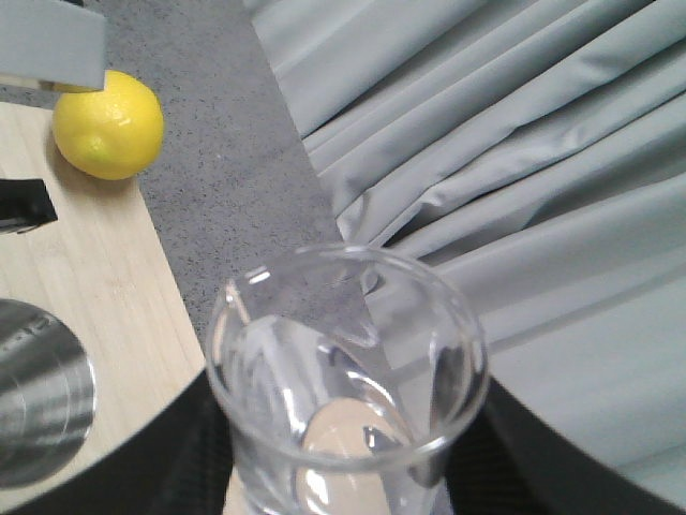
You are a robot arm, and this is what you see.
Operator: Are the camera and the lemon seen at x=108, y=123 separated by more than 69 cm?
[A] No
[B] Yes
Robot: A
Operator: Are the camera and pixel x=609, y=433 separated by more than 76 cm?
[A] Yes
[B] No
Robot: B
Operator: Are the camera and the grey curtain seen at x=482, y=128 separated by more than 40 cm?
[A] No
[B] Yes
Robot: B
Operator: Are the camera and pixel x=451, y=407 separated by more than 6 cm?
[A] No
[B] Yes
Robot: B
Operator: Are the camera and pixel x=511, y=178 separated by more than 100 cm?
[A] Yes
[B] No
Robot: B
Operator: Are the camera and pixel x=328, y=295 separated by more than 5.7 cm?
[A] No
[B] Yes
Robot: B
